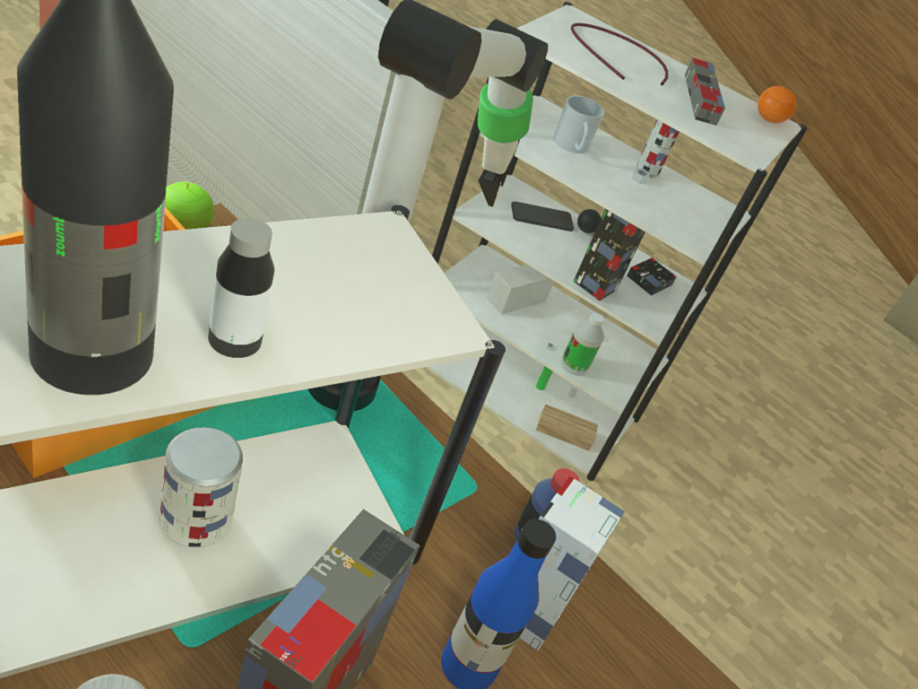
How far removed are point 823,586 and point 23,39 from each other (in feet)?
9.208

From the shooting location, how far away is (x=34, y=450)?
3.234ft

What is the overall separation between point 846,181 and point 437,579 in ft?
10.423

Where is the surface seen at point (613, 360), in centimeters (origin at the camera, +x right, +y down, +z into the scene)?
(36.7, 3.7, 228.3)

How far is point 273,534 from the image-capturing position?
3.380ft

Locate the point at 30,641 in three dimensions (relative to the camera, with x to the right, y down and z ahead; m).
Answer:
(-0.391, 0.271, 0.878)

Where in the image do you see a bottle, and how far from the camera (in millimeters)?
[242,290], 715 millimeters

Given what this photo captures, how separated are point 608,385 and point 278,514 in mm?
1284

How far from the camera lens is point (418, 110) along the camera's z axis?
0.934 meters

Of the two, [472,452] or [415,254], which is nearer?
[415,254]

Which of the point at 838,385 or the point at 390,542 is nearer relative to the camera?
the point at 390,542

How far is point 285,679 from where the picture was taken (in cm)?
73.0

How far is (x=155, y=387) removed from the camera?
2.359 ft

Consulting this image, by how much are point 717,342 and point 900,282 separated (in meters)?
0.989

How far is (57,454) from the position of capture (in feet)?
3.326

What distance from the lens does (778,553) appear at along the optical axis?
228.4 centimetres

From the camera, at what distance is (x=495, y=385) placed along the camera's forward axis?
7.991 feet

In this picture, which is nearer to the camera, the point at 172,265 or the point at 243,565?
the point at 172,265
